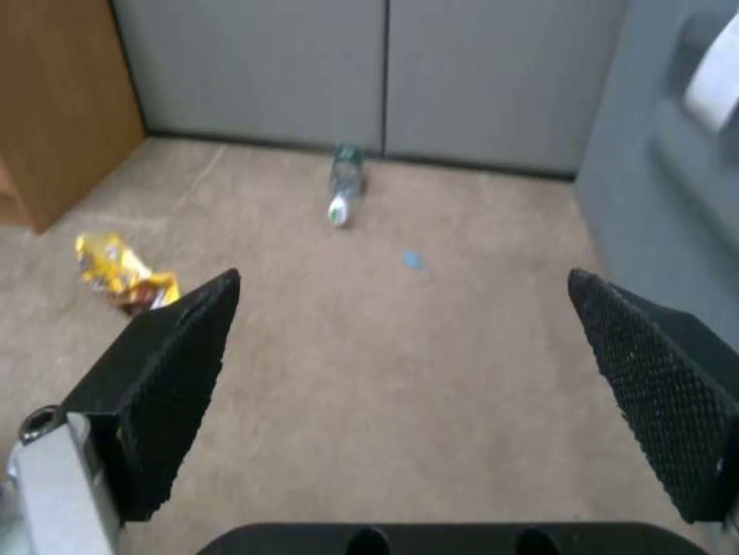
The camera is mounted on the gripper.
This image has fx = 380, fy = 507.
How much distance separates the camera from the yellow wrapper at (x=124, y=273)? -> Its depth is about 22.5 inches.
how far is the yellow wrapper at (x=124, y=273) from the small bottle at (x=346, y=185) in real life -> Just about 15.3 inches.
Check whether the distance from the camera to the small bottle at (x=346, y=185) is below 10 inches. -> No
